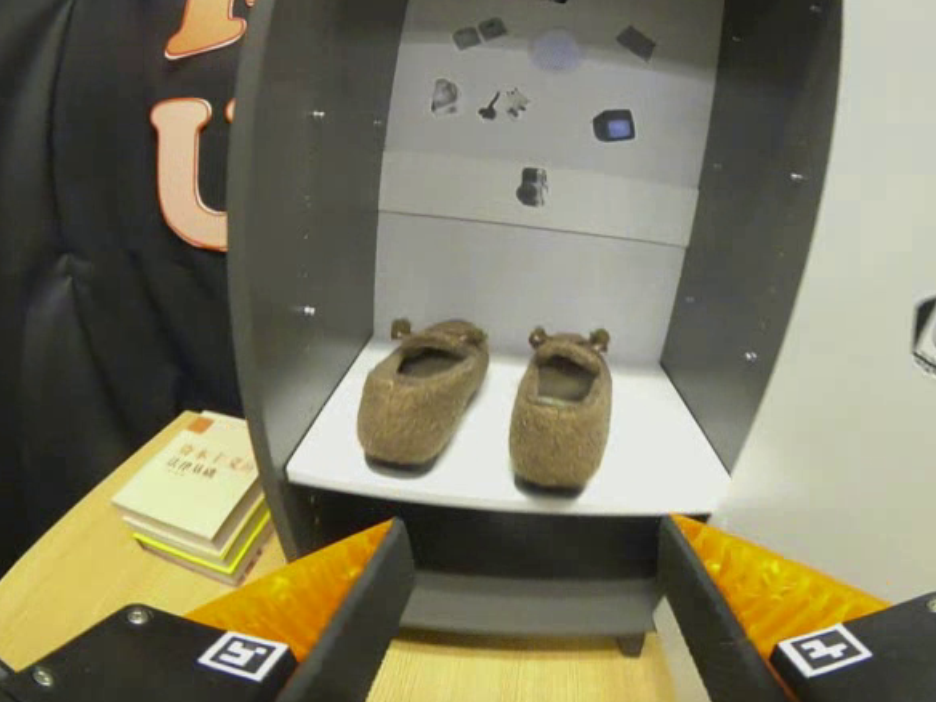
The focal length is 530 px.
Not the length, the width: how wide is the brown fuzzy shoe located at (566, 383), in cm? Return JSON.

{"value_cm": 6.5}

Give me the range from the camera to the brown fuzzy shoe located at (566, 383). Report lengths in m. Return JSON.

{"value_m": 0.418}

